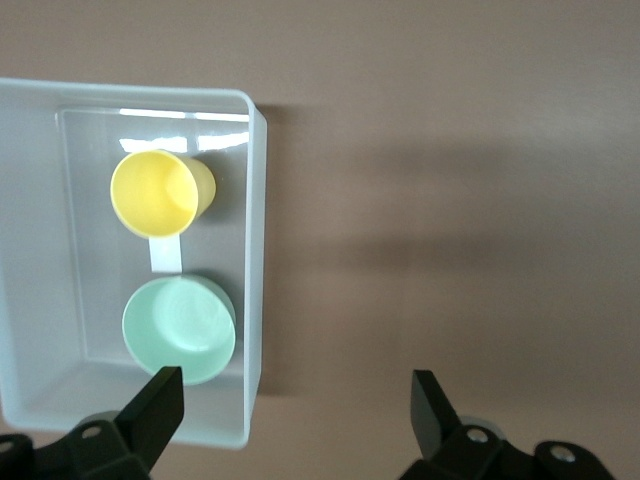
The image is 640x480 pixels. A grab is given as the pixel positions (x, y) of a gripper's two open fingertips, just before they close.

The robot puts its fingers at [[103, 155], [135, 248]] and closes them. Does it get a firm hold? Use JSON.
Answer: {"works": false, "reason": "slips"}

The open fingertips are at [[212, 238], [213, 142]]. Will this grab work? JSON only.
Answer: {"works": false, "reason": "slips"}

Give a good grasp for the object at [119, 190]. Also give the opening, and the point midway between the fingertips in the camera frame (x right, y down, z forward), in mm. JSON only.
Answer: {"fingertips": [[174, 144], [198, 230]], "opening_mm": 90, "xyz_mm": [-140, -58, 397]}

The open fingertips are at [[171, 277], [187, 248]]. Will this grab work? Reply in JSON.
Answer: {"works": false, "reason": "off_balance"}

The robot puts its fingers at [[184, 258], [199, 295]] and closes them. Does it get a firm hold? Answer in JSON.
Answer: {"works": true}

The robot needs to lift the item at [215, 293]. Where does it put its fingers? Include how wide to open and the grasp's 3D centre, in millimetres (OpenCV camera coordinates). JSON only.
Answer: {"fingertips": [[208, 300], [225, 271]], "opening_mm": 40, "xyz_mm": [-116, 46, 424]}

